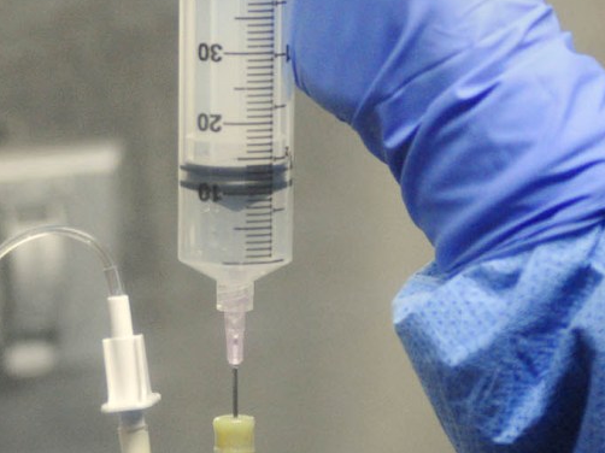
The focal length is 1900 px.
distance from camera to the white plastic connector?
Answer: About 43.0 cm.
